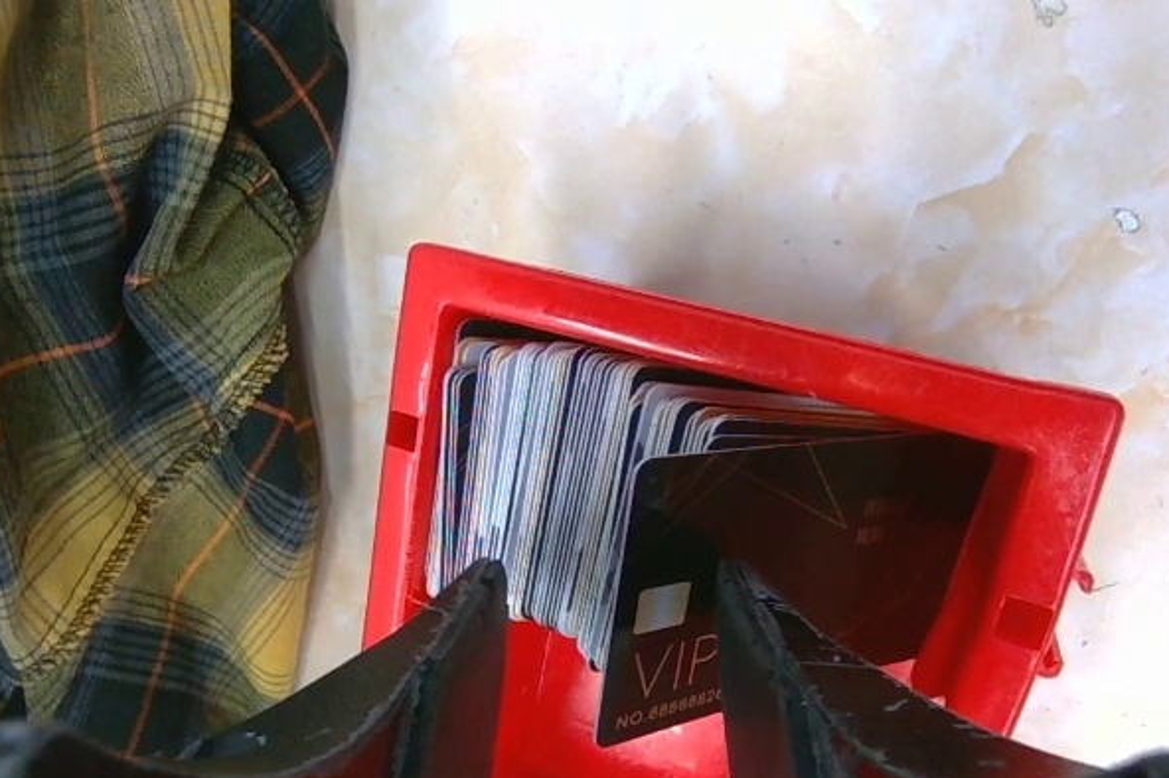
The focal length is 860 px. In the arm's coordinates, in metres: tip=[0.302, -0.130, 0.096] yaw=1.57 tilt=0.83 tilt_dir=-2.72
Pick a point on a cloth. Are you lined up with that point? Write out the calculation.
Cloth: pixel (44, 162)
Going straight down, the gripper lands at: (608, 584)
Gap right in the picture ≈ -0.142 m
Gap up in the picture ≈ 0.084 m
Picture right, in the arm's axes = (cos(yaw), sin(yaw)) = (cos(1.57), sin(1.57)) = (0.001, 1.000)
Picture up, in the arm's axes = (-sin(yaw), cos(yaw)) = (-1.000, 0.001)
Move = gap right × picture right + gap up × picture up = -0.142 × (0.001, 1.000) + 0.084 × (-1.000, 0.001) = (-0.084, -0.142) m
Target = tip + move = (0.302, -0.130) + (-0.084, -0.142) = (0.218, -0.272) m
Length of the move = √((-0.084)² + (-0.142)²) = 0.165 m
Lined up (within 0.02 m)? 0.165 ≥ 0.02, so no
